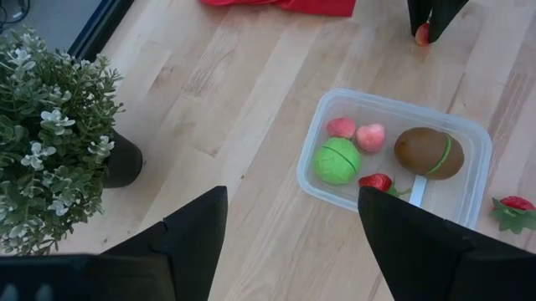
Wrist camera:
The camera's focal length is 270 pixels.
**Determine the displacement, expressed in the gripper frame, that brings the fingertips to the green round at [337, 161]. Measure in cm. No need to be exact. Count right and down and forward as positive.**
[+6, +5, +17]

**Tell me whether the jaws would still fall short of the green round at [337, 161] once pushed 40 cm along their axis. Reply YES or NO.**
NO

